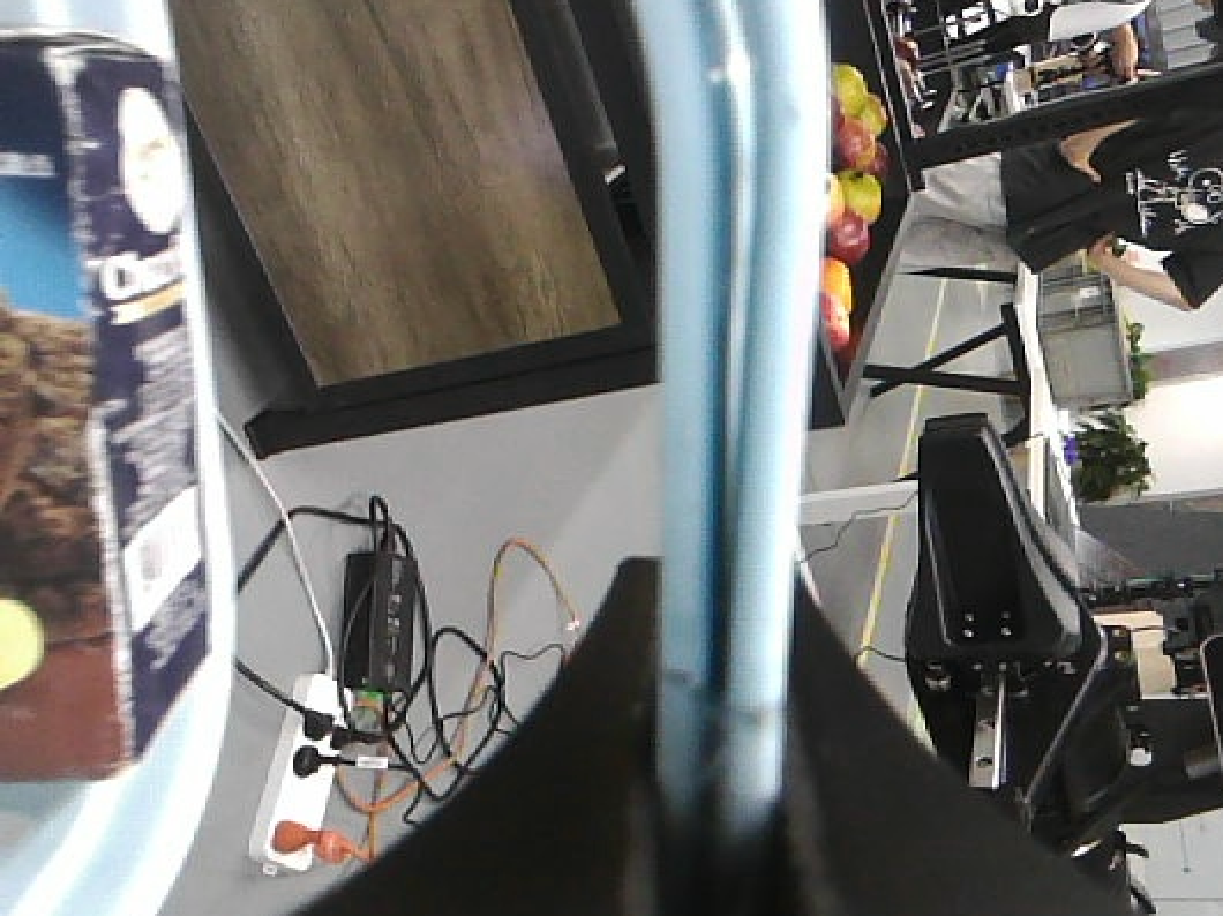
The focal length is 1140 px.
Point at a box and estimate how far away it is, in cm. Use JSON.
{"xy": [100, 499], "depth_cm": 20.2}
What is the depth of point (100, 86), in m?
0.196
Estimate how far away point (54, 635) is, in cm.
20.5
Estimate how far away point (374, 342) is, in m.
1.289
